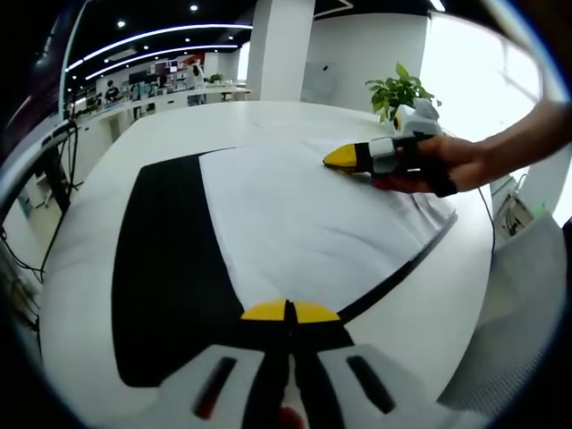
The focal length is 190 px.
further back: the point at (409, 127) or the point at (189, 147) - the point at (189, 147)
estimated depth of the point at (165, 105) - 152.2 centimetres
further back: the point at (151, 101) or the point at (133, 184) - the point at (151, 101)
